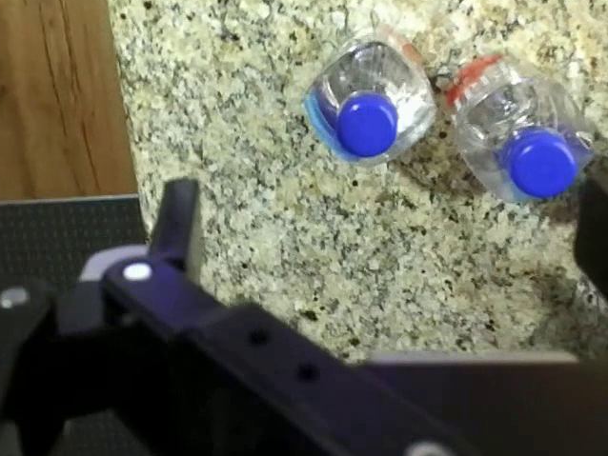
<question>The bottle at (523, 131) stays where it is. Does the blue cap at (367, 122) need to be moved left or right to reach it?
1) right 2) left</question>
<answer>1) right</answer>
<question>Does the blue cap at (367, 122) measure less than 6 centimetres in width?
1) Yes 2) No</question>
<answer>1) Yes</answer>
